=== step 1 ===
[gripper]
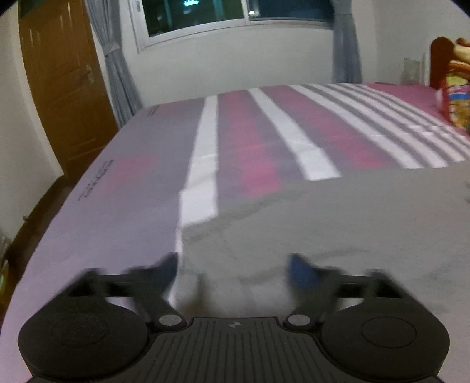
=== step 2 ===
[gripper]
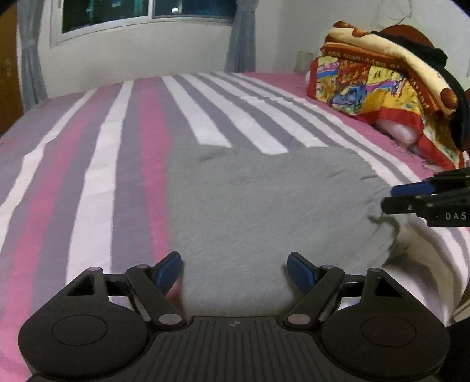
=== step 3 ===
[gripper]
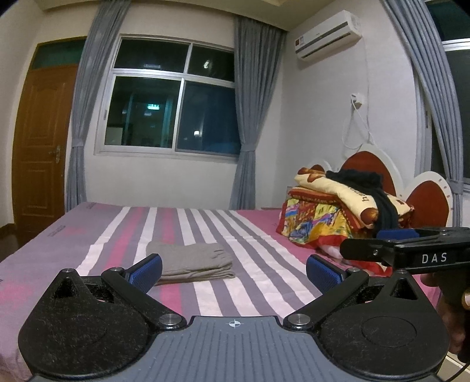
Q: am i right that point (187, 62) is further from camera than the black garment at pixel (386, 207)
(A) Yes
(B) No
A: (A) Yes
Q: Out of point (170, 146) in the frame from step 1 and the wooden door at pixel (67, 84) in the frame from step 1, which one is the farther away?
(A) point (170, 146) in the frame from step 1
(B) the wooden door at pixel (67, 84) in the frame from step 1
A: (B) the wooden door at pixel (67, 84) in the frame from step 1
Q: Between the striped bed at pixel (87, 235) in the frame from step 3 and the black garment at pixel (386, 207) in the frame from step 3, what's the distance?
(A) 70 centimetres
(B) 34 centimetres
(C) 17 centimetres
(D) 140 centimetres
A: (D) 140 centimetres
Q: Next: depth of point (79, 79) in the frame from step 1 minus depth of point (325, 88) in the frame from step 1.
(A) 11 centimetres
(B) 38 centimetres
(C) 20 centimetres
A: (B) 38 centimetres
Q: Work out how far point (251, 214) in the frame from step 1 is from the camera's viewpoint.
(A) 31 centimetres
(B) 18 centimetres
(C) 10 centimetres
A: (A) 31 centimetres
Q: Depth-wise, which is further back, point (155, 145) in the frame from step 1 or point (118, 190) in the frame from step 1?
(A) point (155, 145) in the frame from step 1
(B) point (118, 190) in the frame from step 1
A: (A) point (155, 145) in the frame from step 1
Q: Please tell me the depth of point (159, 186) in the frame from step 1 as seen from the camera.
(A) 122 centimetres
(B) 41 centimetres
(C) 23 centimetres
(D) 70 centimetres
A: (B) 41 centimetres
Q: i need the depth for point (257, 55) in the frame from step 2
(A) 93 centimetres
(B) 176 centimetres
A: (B) 176 centimetres
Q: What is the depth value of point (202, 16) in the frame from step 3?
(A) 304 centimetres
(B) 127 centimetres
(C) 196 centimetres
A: (C) 196 centimetres
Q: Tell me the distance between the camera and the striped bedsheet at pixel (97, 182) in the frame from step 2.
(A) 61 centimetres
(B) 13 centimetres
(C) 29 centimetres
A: (C) 29 centimetres
